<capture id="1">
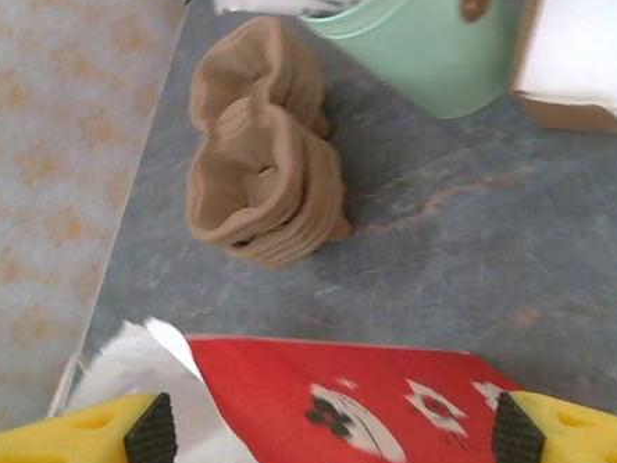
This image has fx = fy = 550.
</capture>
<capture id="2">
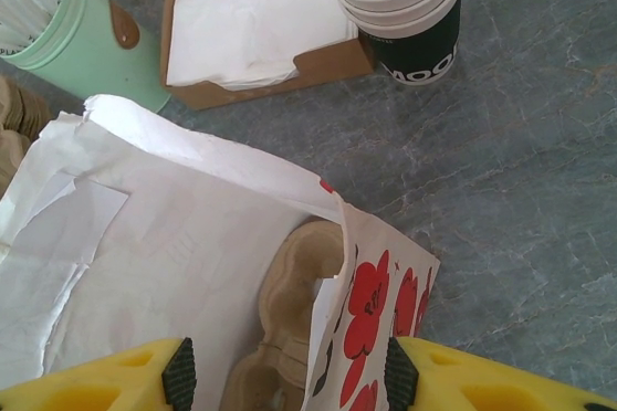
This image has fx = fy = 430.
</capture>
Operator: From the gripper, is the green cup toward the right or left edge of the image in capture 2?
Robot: Left.
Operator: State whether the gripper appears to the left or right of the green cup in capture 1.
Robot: Left.
